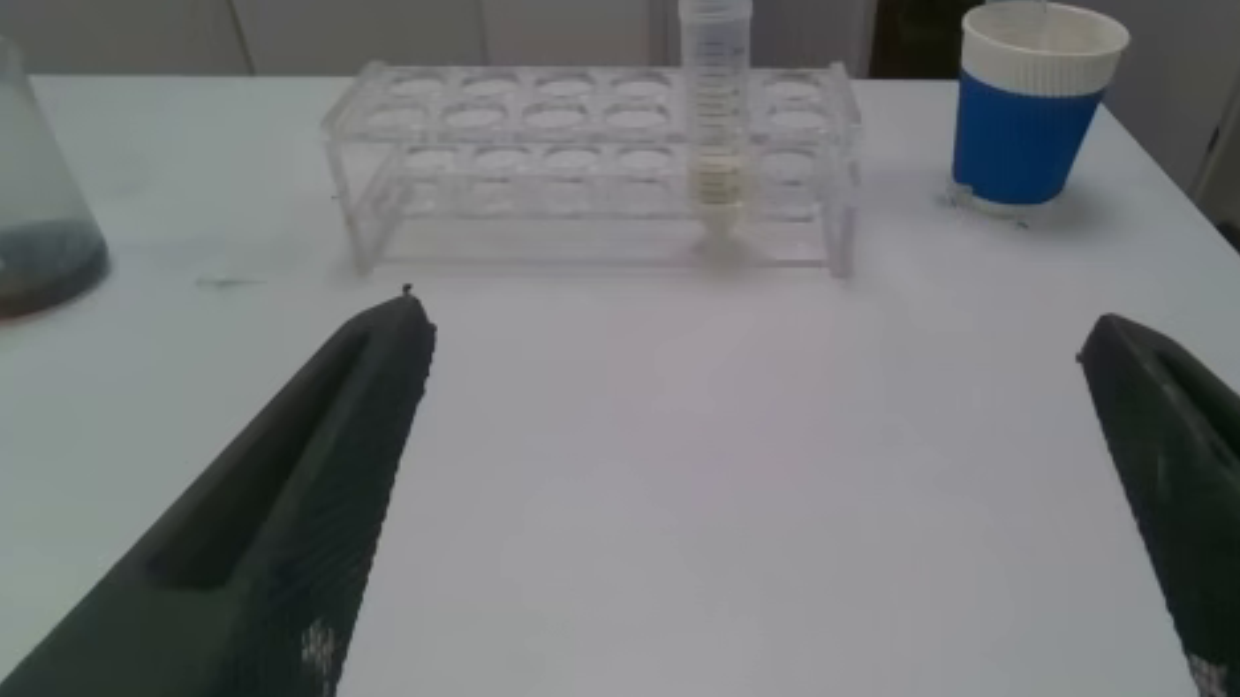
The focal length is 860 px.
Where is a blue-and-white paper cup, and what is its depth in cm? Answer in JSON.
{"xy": [1077, 41], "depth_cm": 43.2}
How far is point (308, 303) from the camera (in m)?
0.396
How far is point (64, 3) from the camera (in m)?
1.237
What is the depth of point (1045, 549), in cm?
28.8
